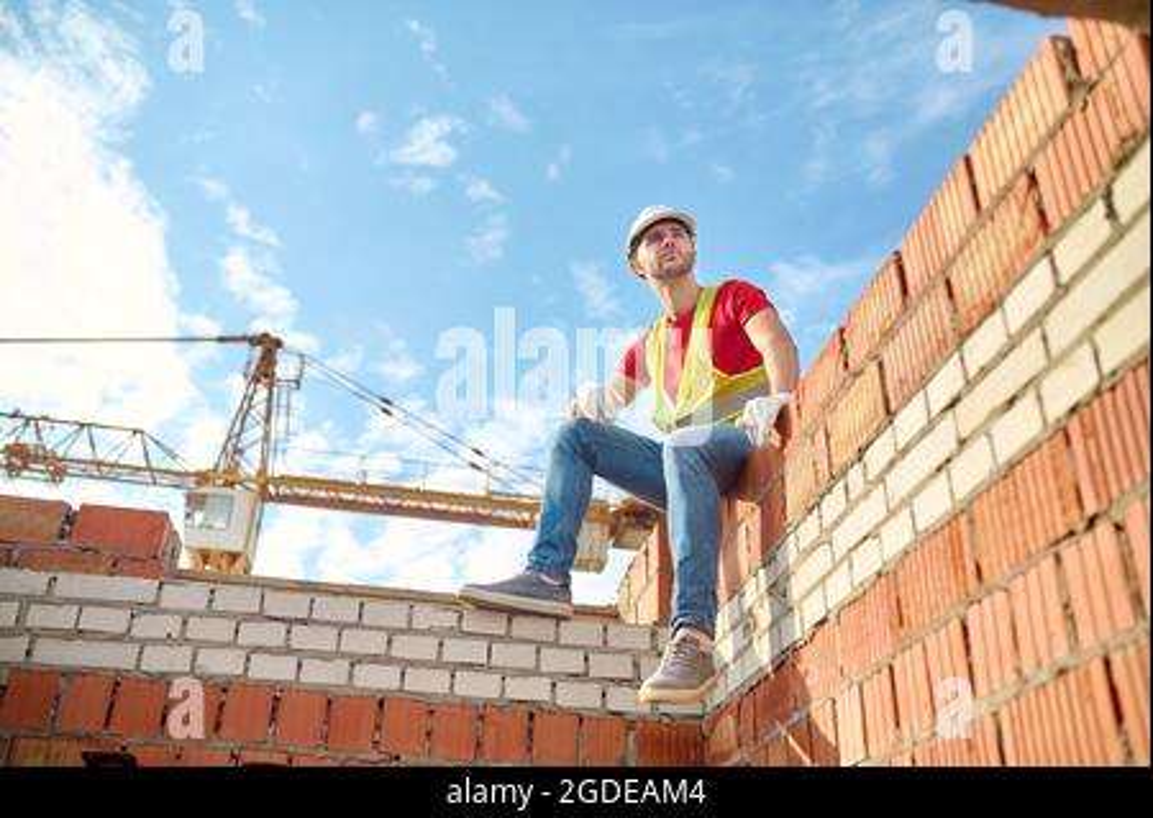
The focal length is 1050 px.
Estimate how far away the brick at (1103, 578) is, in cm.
153.9
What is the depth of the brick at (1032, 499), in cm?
176.8
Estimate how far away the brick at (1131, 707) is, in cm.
143.8
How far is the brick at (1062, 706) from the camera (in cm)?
157.2
